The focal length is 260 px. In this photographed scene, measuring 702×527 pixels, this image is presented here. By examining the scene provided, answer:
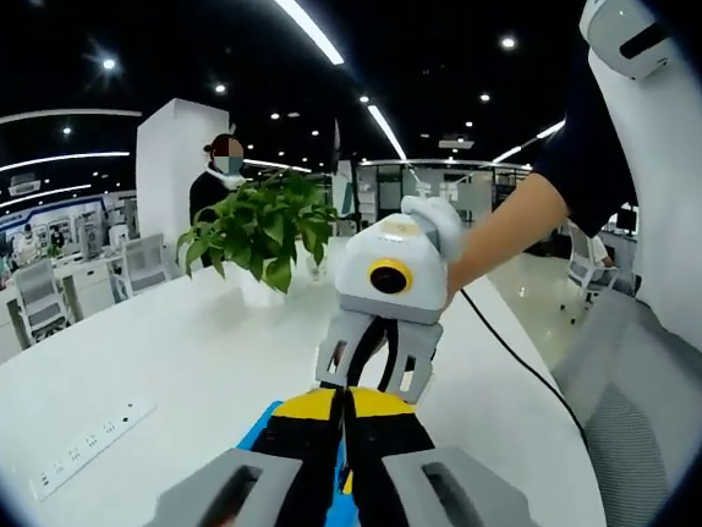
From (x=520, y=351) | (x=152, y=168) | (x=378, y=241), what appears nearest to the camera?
(x=378, y=241)

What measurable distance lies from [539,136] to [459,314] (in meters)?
5.84

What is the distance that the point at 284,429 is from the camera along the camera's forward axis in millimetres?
69

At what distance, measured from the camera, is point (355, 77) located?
299.6 cm

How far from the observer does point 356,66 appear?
272.4cm

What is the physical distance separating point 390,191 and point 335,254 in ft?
15.66

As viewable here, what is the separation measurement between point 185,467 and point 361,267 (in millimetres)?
287

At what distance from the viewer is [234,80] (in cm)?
253.5

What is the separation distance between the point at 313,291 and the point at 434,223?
61.0cm

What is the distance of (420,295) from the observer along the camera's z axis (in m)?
0.16

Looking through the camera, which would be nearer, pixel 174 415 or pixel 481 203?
pixel 174 415

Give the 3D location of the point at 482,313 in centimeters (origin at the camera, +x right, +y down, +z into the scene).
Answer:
(30.7, 11.4, 53.9)

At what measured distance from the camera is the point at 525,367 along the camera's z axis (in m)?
0.33

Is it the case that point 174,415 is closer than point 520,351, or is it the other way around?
point 174,415

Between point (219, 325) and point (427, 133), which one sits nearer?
point (219, 325)

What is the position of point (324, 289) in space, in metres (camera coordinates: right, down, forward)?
(-0.077, 0.076, 0.757)

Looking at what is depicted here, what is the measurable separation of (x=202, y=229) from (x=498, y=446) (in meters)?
0.67

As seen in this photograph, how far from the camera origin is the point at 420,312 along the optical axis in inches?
6.67

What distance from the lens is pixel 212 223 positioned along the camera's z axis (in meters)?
0.54

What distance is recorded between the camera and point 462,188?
5426 millimetres

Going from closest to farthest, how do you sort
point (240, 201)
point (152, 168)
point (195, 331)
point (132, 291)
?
point (195, 331), point (240, 201), point (132, 291), point (152, 168)

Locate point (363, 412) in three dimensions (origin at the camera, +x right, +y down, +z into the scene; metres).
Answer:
(0.005, 0.054, 0.082)

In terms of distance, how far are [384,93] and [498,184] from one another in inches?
140.45
